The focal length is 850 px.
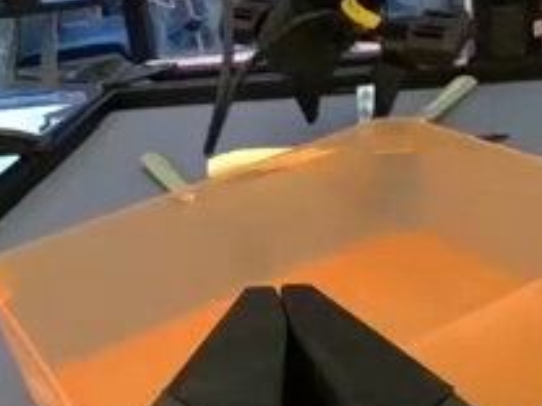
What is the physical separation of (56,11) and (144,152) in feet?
5.154

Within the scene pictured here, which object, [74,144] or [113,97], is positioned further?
[113,97]

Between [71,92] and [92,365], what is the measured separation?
3.015m

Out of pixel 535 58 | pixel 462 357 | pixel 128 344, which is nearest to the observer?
pixel 462 357

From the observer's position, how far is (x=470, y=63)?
74.1 centimetres

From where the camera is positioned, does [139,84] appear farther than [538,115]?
Yes

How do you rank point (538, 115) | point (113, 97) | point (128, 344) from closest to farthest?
point (128, 344) → point (538, 115) → point (113, 97)

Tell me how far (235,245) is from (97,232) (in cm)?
8.1

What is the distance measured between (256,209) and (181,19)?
2.079m

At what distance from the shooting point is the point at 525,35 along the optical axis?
2.370 feet

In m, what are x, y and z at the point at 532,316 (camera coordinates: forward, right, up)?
(0.317, 0.094, -0.041)

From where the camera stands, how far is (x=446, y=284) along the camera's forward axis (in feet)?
1.470

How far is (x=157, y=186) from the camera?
0.625m

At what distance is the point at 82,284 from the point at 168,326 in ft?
0.184

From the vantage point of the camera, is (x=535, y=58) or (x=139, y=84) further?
(x=139, y=84)

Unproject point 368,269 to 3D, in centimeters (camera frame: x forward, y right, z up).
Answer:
(47.2, 5.2, -3.6)

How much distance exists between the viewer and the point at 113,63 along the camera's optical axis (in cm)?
304.3

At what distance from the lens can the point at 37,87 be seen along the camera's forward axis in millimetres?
3120

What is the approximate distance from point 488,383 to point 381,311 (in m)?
0.117

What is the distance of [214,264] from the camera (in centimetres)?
45.0

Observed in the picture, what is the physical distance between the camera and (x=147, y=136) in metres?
0.731

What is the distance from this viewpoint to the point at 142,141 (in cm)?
72.0

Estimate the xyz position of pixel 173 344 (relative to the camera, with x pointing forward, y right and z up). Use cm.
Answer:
(43.0, -5.1, -7.2)
